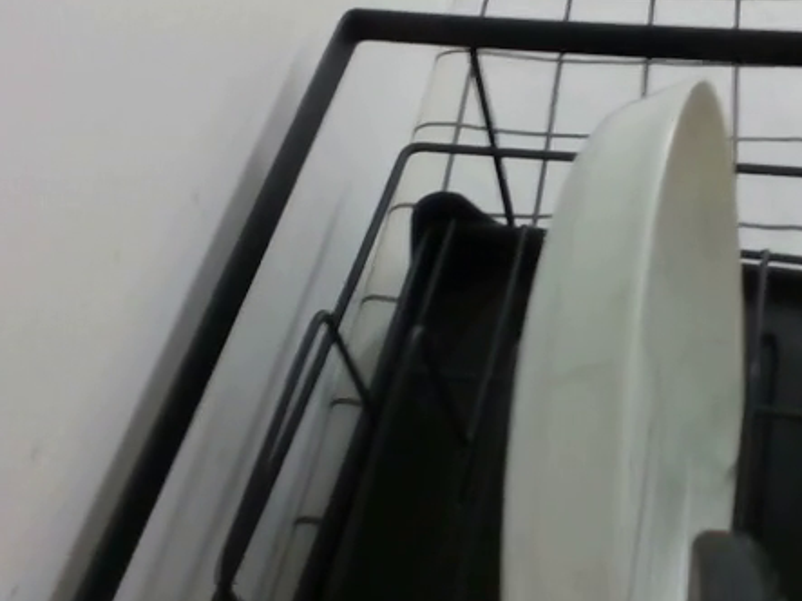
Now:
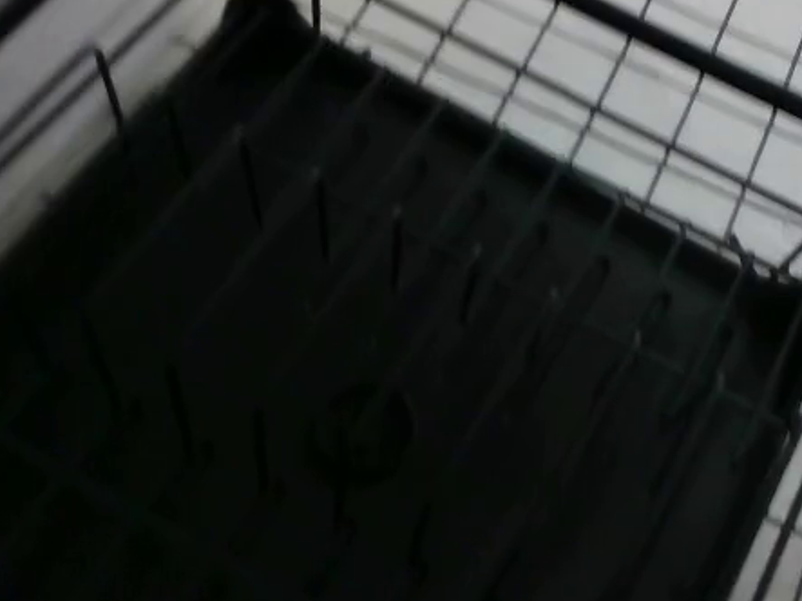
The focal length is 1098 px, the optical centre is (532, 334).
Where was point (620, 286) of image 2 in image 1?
out of view
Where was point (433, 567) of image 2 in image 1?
out of view
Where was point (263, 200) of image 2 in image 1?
hidden
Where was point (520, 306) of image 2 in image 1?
out of view
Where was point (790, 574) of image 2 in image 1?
out of view
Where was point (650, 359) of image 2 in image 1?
out of view
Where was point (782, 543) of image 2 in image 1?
out of view
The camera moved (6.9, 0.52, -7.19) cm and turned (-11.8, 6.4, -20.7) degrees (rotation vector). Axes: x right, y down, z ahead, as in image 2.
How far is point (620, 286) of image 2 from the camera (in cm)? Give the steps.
Match in image 1: out of view, so can't triangulate
Depth ≈ 44.6 cm
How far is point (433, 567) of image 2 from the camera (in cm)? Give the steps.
Match in image 1: out of view, so can't triangulate
Depth ≈ 38.4 cm
